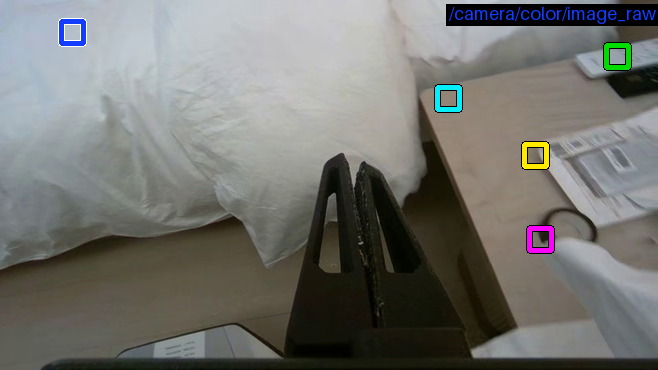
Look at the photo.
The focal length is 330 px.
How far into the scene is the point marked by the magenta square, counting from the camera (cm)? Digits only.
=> 40.1
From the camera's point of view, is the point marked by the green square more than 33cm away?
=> yep
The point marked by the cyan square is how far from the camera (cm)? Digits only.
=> 55.1
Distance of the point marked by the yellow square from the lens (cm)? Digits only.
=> 46.6
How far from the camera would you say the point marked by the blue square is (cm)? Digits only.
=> 61.6
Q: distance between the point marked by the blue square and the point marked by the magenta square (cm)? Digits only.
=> 83.9
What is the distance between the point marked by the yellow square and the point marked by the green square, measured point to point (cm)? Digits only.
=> 24.9
